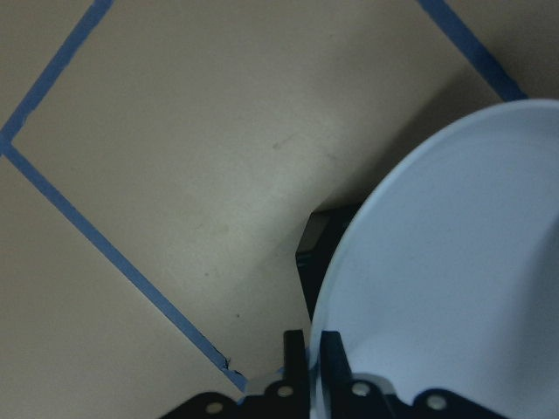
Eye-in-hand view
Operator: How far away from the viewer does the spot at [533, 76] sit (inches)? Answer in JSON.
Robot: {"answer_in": 7.9}
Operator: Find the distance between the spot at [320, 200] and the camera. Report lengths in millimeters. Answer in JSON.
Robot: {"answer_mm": 233}
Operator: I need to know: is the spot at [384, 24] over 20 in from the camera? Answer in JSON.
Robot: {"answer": false}
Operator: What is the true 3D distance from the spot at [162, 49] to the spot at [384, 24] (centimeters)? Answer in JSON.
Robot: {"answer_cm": 12.2}
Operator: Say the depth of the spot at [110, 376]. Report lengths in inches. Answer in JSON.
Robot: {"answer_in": 11.1}
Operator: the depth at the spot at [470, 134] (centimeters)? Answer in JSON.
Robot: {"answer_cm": 19.9}
